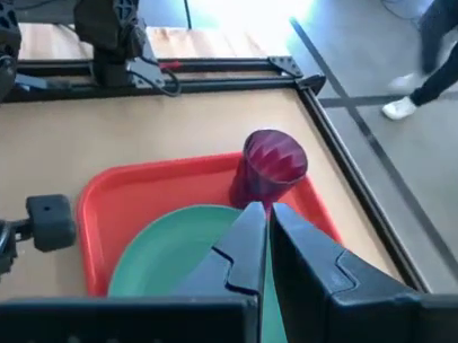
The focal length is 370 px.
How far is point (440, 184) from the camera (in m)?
2.13
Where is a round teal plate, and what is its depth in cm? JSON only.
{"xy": [165, 253], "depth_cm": 46.1}
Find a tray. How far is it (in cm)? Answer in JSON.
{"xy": [132, 194], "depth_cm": 51.2}
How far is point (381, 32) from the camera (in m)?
2.94
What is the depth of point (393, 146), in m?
2.18
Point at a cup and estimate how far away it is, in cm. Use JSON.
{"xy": [272, 164], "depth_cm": 52.6}
